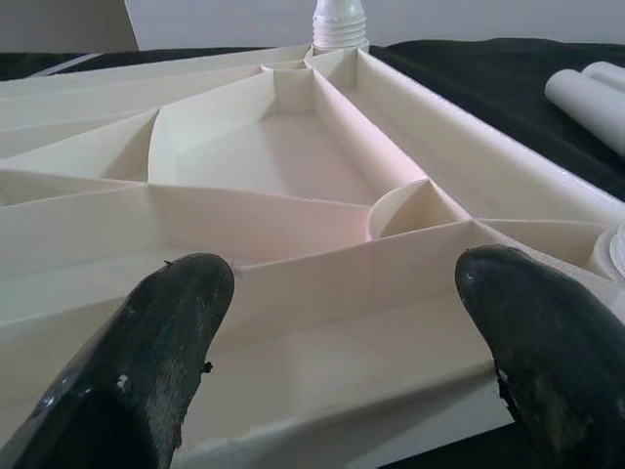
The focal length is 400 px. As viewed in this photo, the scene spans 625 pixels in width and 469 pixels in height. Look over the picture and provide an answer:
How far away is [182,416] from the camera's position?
0.07 metres

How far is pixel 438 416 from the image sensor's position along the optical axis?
10.3 centimetres

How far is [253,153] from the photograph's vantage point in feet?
0.84

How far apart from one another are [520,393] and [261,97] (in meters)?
0.26

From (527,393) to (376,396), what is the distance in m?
0.04

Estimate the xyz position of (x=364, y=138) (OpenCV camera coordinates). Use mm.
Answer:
(28, -50, 217)

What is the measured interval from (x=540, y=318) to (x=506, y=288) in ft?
0.04

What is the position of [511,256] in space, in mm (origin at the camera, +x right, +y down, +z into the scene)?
(43, 6, 85)

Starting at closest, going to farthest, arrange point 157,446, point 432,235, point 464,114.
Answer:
point 157,446
point 432,235
point 464,114

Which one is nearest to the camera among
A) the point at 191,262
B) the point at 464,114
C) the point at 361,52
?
the point at 191,262

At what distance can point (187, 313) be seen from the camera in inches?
2.92

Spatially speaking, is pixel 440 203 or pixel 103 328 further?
pixel 440 203

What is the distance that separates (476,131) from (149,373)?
0.608ft

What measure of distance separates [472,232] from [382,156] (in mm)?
86

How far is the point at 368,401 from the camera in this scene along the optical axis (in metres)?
0.10

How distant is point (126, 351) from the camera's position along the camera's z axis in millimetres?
60

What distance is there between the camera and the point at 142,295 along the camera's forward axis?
0.07 m

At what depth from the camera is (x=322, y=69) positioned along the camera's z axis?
1.058ft

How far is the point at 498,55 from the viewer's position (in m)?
0.45

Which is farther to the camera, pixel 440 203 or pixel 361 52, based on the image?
pixel 361 52

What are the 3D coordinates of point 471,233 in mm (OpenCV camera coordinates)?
(49, 1, 123)

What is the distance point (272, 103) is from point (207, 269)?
231 mm

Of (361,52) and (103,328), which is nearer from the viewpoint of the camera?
(103,328)
